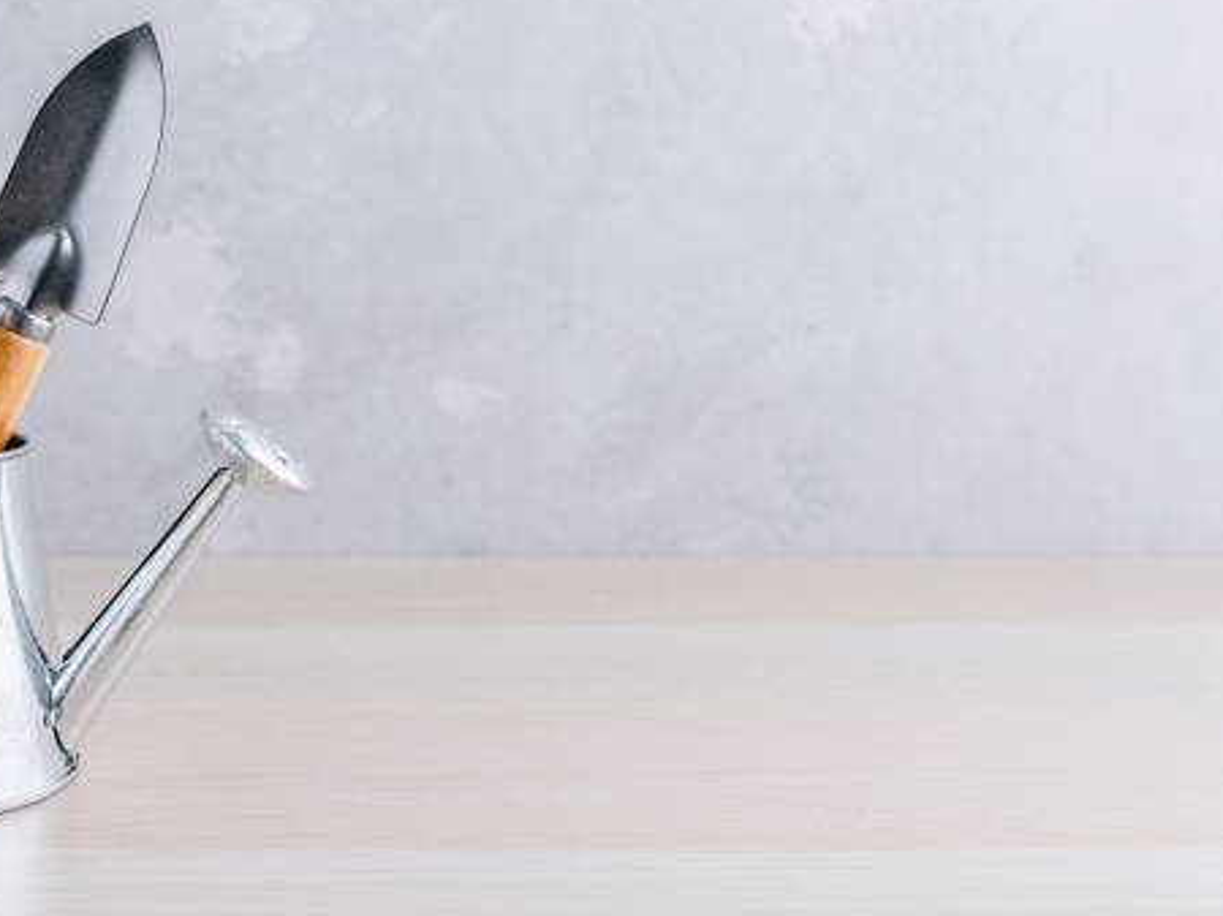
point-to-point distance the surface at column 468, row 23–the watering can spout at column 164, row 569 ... 13.9 inches.
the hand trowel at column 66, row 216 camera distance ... 33.7 inches.
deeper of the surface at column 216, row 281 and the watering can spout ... The surface at column 216, row 281.
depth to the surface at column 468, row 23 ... 43.9 inches.
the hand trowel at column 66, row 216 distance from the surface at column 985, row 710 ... 14.2 inches.
